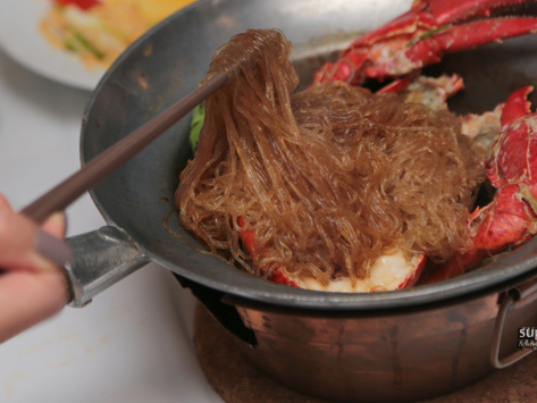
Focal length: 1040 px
What's the camera depth reading for the red lobster claw at (442,25)?
About 51.5 centimeters
Along the viewing direction, how far away is the glass vermicelli noodle?
About 45.8 centimeters
how far past the wooden chopstick at (116,156) is the spot at pixel (459,182), depth-wise
About 9.7 centimeters
What's the 3D distance the spot at pixel (505,21) to the red lobster claw at (442,25)?
About 3.1 centimeters
